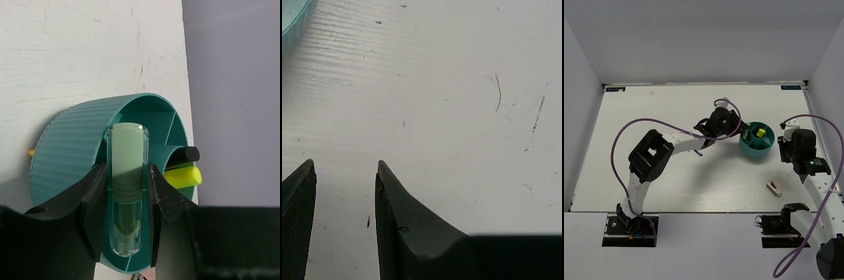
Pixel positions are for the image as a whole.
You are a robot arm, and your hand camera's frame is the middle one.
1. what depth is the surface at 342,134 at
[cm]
26.0
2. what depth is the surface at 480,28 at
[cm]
28.8
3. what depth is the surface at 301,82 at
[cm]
24.8
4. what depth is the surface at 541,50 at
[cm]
30.7
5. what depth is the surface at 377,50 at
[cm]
26.4
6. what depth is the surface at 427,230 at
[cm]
8.4
